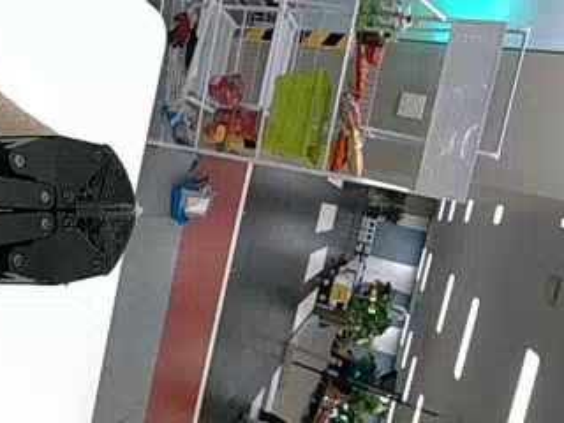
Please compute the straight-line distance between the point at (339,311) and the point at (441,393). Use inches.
approx 111.6 in

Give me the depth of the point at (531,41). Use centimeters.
188.9 cm.

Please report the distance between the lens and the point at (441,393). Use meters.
6.591 m.

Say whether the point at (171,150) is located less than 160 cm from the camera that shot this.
no

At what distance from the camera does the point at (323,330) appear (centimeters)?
Close to 933.4 cm.

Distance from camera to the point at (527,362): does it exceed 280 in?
no

